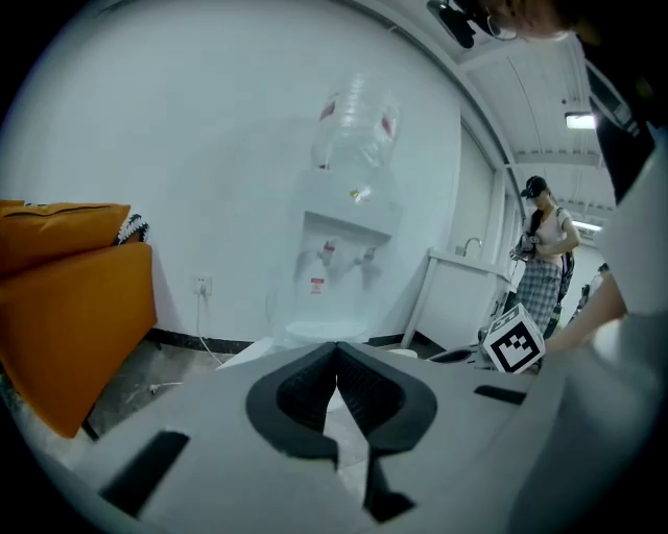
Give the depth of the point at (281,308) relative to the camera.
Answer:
About 35.6 centimeters.
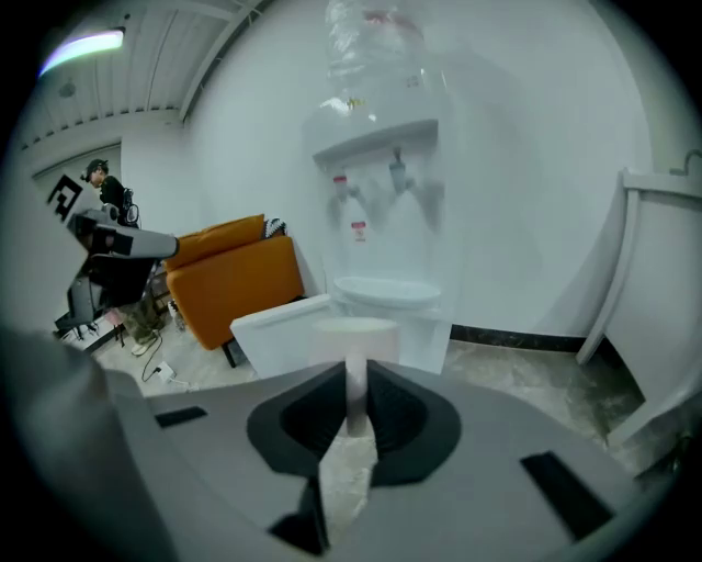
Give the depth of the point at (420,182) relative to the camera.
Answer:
About 24.0 centimeters.
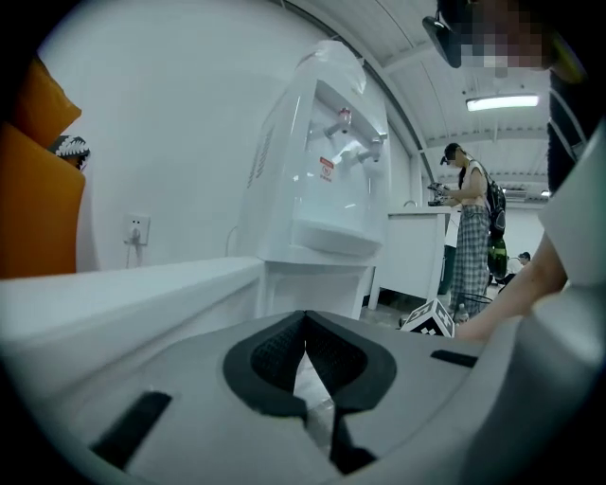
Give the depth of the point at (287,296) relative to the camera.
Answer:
About 23.9 centimeters.
